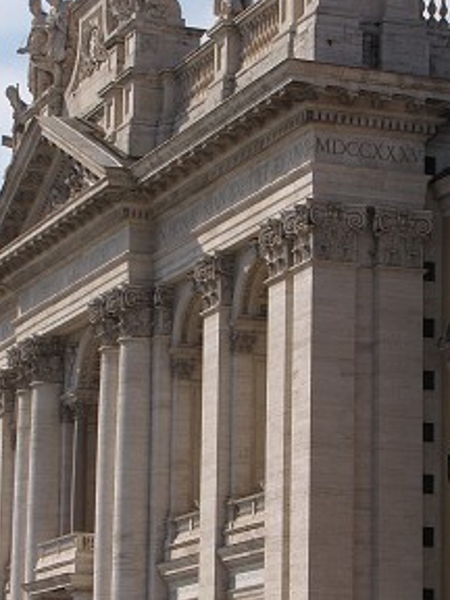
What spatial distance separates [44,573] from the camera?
5869 cm

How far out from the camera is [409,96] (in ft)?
150

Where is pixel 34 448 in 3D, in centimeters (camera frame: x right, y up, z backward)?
(-492, -384, -6127)

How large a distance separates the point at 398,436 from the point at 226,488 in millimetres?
5153

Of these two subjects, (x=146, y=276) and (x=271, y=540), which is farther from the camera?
(x=146, y=276)

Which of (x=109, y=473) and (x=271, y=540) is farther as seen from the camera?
(x=109, y=473)

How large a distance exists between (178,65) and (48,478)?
1217 cm

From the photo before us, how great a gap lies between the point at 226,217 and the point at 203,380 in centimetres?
373

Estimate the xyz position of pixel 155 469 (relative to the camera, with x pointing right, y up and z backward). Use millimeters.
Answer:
(-1559, -3791, -52996)

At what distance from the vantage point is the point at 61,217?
2238 inches

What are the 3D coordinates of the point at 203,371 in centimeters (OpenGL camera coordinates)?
(-47, -155, -5136)

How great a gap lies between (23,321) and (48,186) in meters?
3.99

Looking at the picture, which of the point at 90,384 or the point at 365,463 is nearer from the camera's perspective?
the point at 365,463

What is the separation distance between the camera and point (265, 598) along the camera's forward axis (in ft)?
150

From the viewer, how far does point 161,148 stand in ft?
170

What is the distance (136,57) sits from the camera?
5570 centimetres

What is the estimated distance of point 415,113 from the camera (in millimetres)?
46081

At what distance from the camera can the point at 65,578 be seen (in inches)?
2237

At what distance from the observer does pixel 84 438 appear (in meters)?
60.6

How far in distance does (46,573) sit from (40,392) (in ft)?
17.0

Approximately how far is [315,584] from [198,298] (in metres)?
9.86
